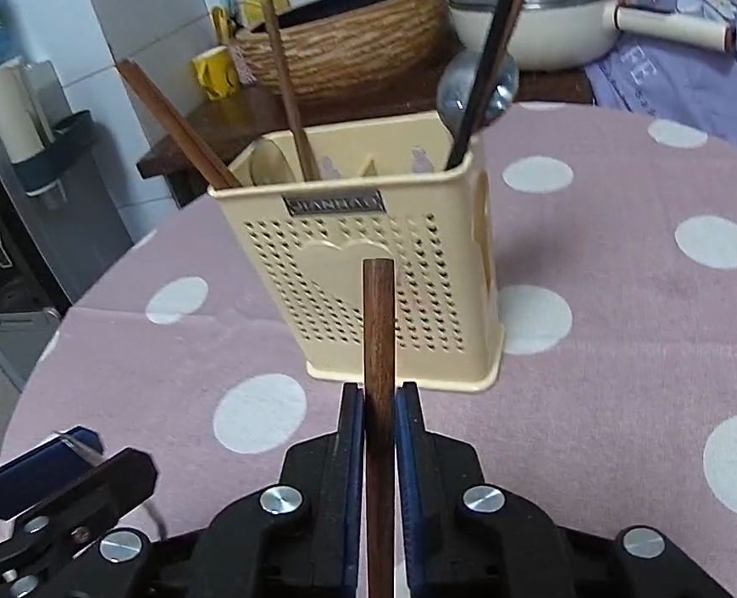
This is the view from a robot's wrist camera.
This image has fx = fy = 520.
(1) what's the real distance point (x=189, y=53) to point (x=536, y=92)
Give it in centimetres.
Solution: The actual distance between point (x=189, y=53) and point (x=536, y=92) is close to 78.6 cm.
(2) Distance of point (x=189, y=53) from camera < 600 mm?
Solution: No
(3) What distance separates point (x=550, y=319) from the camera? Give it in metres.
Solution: Seen from the camera, point (x=550, y=319) lies at a depth of 0.344 m.
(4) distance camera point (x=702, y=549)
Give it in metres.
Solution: Measured from the camera, point (x=702, y=549) is 0.197 m away.
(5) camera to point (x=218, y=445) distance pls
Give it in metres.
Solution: The distance between the lens and point (x=218, y=445) is 0.336 m.
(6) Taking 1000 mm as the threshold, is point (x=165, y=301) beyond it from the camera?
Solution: No
